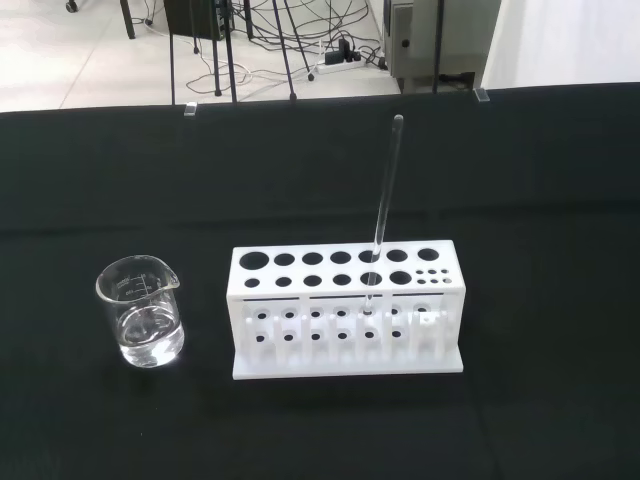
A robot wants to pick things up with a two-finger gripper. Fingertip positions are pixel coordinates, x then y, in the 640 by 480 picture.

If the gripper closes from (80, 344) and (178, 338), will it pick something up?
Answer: No

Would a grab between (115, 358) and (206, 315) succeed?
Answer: No

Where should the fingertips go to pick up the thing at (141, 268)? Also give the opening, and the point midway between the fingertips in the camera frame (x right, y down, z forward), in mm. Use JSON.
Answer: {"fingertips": [[93, 313], [186, 284]], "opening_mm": 90, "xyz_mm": [-178, 57, 603]}

